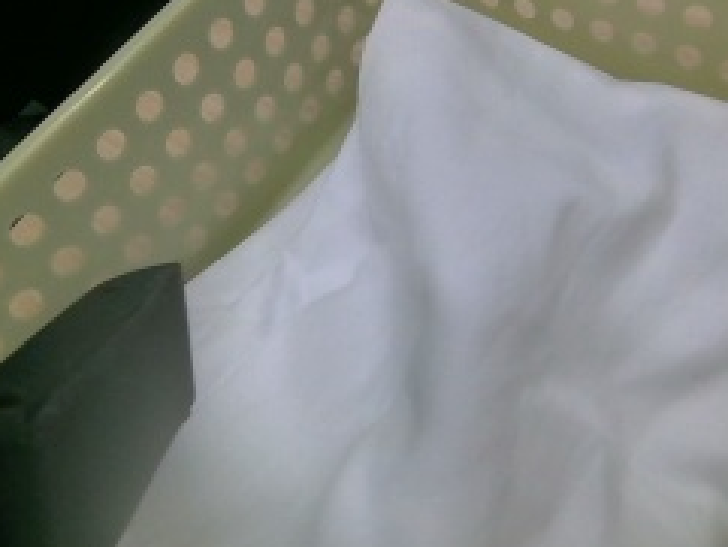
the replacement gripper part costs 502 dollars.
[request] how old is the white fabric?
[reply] i can't tell its age from a photo.
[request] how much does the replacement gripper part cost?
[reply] it costs 502 dollars.
[request] Distance of the point at column 427, row 74 from the lens? Report lengths in inches. Roughly is fine.
[reply] Approximately 7 inches
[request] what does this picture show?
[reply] it shows a crumpled white cloth in a pale yellow-green plastic basket with round holes, with a dark gripper finger at the lower left.
[request] So how far away from us is the basket at pixel column 222, row 119 in this picture? Report lengths in inches. Roughly is fine.
[reply] Approximately 8 inches
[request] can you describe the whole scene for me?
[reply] a wrinkled white cloth fills most of the view, lying in a pale yellow-green basket whose sides are dotted with round holes. a dark, angular gripper finger pokes in from the lower left. the top left corner is almost black.
